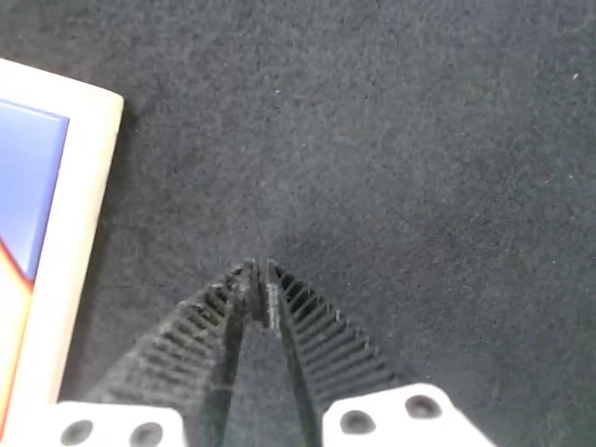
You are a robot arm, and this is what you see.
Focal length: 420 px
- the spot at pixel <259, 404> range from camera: 13.8 centimetres
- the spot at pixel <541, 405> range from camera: 14.2 centimetres
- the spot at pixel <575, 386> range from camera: 14.1 centimetres
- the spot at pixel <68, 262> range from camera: 12.8 centimetres
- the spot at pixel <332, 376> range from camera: 8.5 centimetres
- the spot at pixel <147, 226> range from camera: 13.2 centimetres
